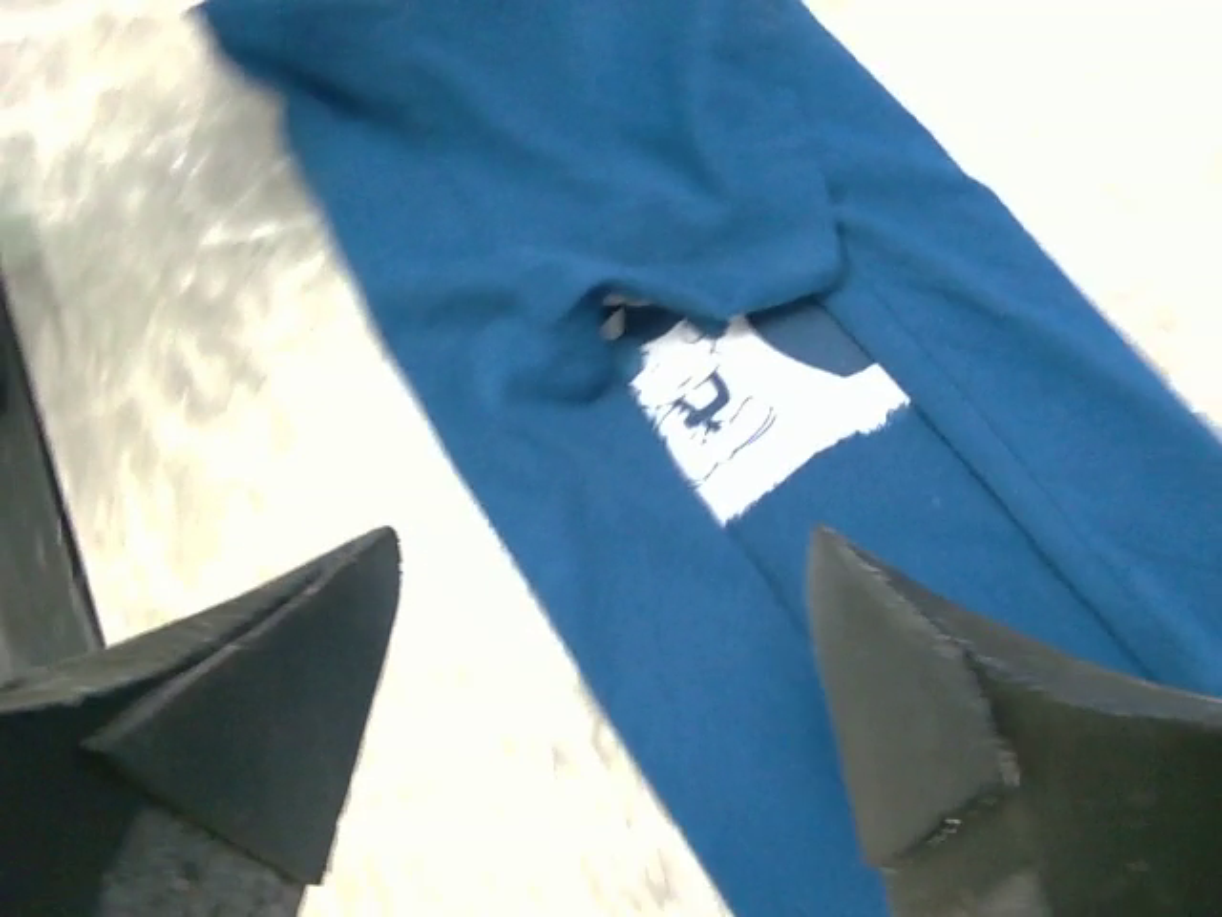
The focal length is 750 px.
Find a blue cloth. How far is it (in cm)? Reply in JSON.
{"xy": [516, 163], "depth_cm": 33.7}
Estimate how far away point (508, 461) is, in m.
0.325
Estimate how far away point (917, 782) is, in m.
0.093
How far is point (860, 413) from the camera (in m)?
0.303
